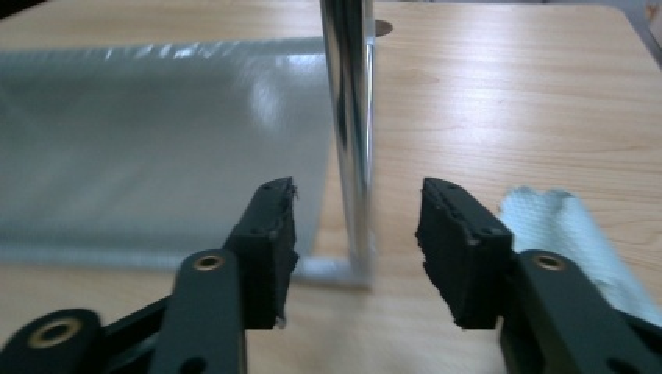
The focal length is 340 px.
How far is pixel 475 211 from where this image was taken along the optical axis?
0.08 m

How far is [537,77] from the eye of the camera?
281 mm

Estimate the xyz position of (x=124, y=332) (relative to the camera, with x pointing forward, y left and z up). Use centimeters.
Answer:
(6.0, 3.7, -2.6)

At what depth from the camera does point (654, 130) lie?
0.23 meters

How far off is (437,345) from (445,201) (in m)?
0.09

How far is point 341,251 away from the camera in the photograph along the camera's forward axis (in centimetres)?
17.9

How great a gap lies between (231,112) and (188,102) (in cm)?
4.9

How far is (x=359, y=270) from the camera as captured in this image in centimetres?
17.1

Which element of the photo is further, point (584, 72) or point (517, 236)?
point (584, 72)

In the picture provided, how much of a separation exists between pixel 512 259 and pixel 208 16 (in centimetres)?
48.3

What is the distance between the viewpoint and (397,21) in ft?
1.26

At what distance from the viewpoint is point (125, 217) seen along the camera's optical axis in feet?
0.68

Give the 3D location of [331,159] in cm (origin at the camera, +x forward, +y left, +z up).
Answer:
(22.9, -0.1, 1.8)

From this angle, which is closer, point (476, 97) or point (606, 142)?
point (606, 142)

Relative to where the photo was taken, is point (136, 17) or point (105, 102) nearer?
point (105, 102)

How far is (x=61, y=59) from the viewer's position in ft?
1.25

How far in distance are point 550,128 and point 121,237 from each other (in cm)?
28.7
